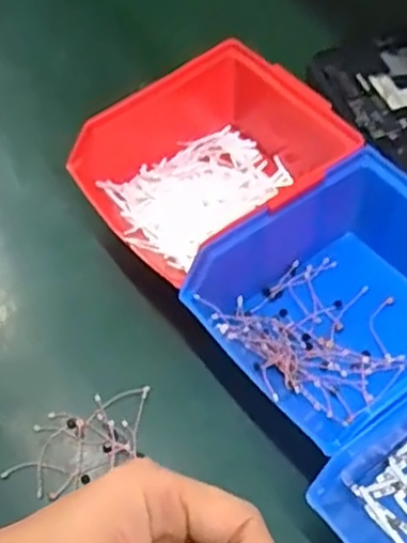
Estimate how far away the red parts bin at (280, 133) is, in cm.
42.4
